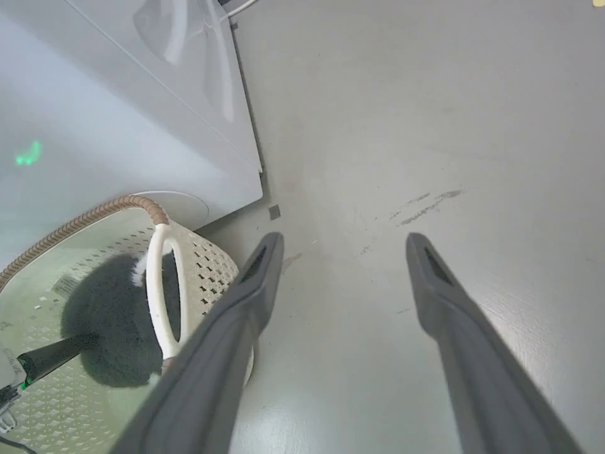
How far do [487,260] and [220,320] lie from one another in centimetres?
30.7

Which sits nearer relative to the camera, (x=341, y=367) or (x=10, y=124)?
(x=10, y=124)

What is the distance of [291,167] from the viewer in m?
0.45

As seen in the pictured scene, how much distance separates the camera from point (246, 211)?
18.12 inches

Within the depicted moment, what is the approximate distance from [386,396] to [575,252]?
0.23m

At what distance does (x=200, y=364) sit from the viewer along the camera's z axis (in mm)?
68

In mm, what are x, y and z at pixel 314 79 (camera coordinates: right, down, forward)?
(20, -237, 488)

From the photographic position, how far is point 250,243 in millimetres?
436

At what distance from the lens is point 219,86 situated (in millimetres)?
434

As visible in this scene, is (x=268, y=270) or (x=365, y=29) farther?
(x=365, y=29)

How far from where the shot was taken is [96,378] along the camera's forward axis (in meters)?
0.44

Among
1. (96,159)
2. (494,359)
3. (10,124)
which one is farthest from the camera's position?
(96,159)

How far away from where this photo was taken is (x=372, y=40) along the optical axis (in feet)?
1.51

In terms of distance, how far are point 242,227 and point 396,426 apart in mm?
308

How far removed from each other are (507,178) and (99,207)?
1.460ft

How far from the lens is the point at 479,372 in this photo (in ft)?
0.20

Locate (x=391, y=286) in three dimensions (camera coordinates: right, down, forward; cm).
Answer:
(9.9, 6.6, 33.6)

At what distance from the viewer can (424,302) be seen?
85 mm

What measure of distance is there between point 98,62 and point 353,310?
0.32 meters

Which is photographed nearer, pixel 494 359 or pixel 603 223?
pixel 494 359

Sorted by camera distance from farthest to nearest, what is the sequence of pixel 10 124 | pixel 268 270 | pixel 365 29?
pixel 365 29 > pixel 10 124 > pixel 268 270

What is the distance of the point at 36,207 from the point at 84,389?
0.25m

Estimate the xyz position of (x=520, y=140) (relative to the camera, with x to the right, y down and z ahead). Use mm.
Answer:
(248, -99, 322)
